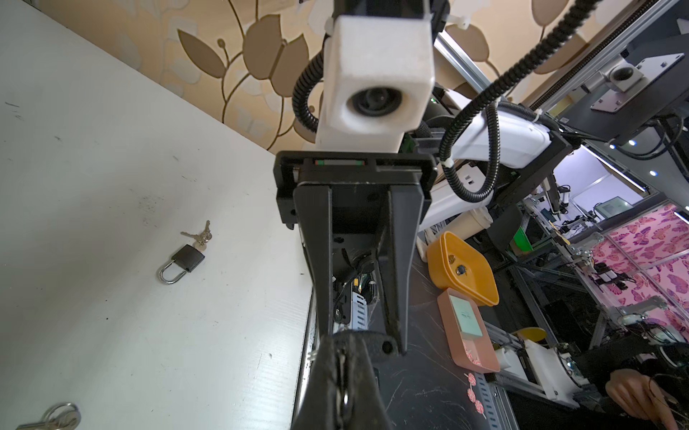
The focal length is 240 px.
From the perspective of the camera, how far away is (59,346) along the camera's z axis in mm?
242

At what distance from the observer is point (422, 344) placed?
1.784ft

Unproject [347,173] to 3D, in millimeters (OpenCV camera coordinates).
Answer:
(2, -22, 138)

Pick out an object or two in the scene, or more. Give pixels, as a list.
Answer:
- metal ring (345,400)

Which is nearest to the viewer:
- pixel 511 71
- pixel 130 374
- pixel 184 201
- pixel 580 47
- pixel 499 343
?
pixel 511 71

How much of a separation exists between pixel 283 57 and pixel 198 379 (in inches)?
23.15

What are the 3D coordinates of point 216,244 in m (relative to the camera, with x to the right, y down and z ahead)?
(-0.212, 0.046, 0.398)

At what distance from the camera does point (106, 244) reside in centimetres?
31.3

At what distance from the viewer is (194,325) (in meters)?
0.318

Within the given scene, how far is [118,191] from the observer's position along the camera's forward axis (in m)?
0.357

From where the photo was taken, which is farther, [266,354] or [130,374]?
[266,354]

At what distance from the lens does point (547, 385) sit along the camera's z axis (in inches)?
27.15

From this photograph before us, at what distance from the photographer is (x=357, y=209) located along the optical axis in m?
0.154

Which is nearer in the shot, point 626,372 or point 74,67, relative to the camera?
point 74,67

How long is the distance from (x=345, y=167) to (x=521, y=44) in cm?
61.4

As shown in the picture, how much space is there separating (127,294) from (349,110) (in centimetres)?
36.4

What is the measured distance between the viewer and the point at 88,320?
0.264 m

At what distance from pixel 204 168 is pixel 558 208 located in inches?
31.02
